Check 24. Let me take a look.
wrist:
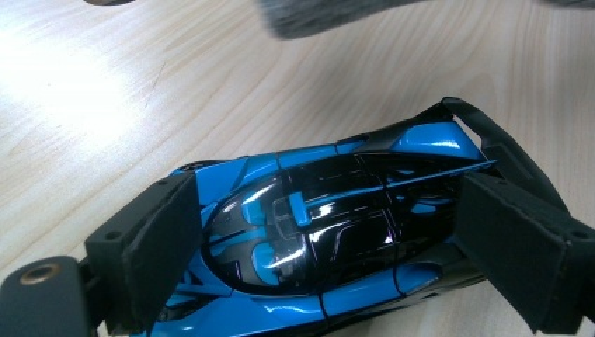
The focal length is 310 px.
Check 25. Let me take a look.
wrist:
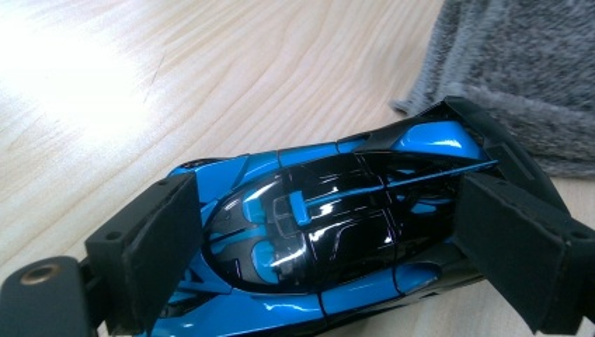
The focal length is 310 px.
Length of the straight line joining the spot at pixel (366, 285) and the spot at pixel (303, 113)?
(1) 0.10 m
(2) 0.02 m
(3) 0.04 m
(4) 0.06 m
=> 1
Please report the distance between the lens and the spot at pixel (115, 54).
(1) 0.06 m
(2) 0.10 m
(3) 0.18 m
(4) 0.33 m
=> 3
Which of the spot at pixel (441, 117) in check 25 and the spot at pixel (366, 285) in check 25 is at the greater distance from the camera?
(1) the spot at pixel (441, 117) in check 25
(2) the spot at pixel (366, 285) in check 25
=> 1
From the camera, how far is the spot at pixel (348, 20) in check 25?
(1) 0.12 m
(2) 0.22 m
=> 2
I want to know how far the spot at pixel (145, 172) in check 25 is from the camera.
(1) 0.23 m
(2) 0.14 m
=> 2
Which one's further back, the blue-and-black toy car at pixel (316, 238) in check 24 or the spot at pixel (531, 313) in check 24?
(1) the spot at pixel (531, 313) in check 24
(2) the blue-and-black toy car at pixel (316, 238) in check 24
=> 2
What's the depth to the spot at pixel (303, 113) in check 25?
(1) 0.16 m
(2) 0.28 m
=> 1
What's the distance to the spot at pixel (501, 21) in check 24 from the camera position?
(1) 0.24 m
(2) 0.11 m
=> 1
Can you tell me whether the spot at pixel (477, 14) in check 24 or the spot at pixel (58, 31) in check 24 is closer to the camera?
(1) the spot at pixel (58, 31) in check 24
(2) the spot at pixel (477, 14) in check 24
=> 1
